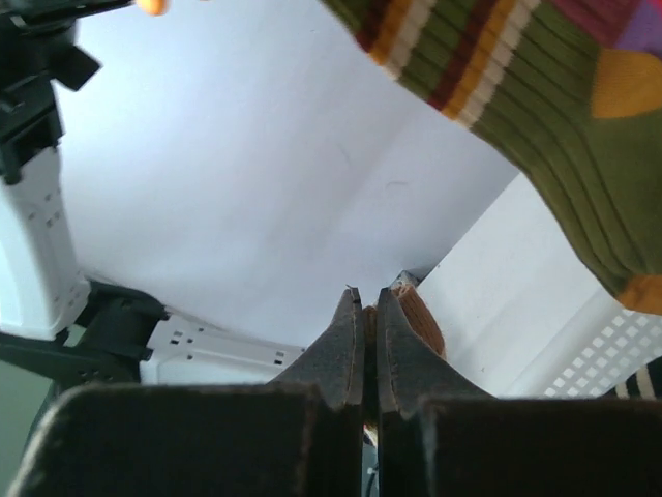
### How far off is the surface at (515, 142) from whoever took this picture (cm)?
It's 22.5 cm away.

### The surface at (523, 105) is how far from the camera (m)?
I'd say 0.218 m.

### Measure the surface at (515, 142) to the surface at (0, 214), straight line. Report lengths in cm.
It's about 35.1 cm.

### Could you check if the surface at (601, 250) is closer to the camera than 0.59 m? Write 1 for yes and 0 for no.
1

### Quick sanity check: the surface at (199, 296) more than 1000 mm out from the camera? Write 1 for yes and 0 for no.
0

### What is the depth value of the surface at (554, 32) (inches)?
8.2 in.

